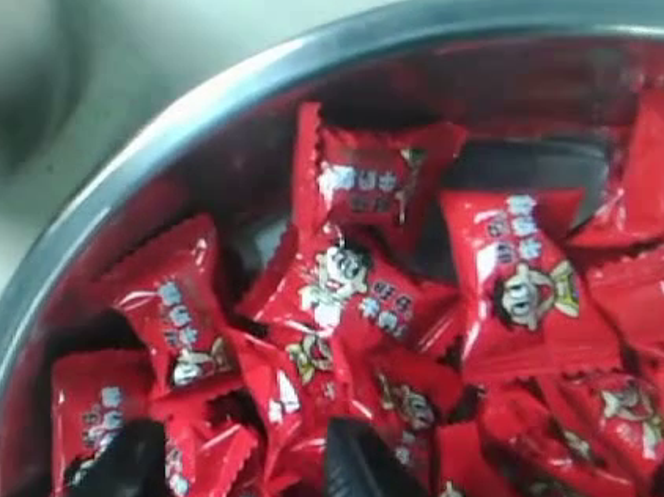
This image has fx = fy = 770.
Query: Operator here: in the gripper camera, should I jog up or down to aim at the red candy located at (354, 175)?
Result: Head up to aim at the red candy located at (354, 175).
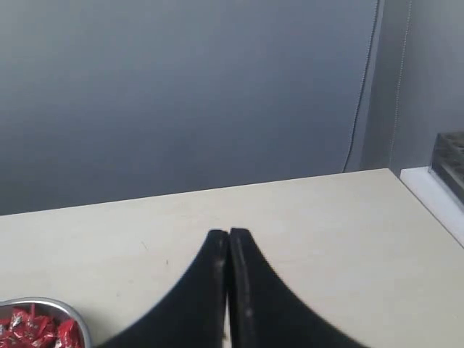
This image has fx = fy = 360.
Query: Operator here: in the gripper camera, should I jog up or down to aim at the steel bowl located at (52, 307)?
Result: Head down to aim at the steel bowl located at (52, 307).
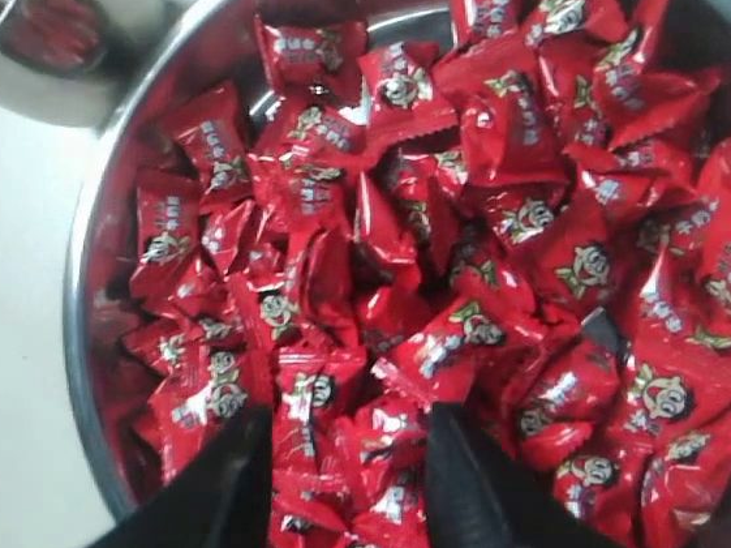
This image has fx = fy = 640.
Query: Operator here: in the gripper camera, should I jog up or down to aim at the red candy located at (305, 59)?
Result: Head up to aim at the red candy located at (305, 59).
